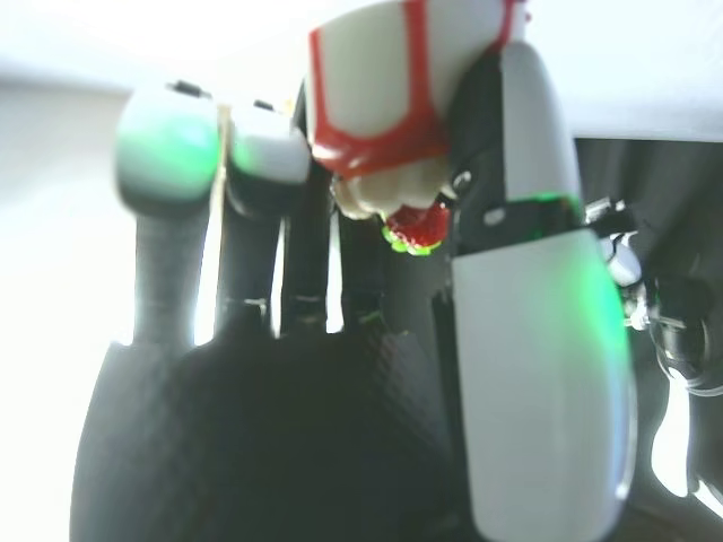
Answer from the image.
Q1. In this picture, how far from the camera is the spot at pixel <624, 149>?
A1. 33.6 in

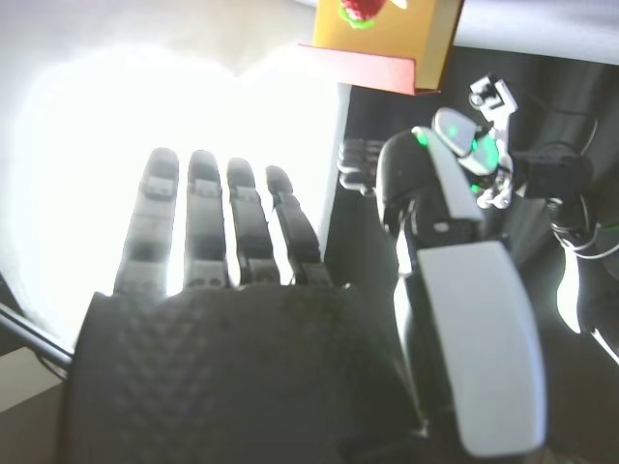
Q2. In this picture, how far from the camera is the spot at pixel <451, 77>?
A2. 40.0 in

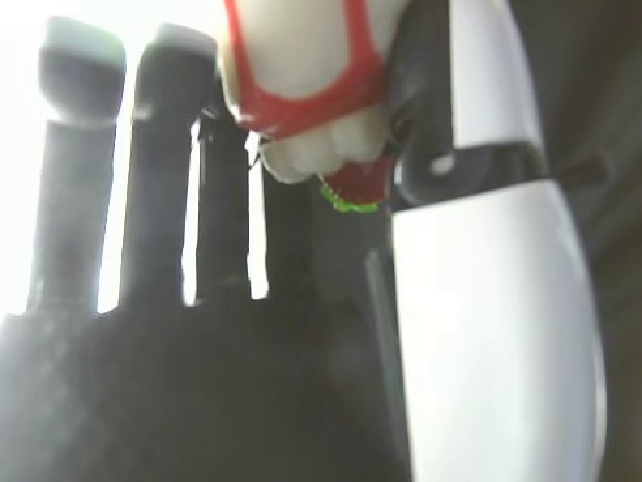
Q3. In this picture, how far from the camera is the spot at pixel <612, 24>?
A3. 29.2 in

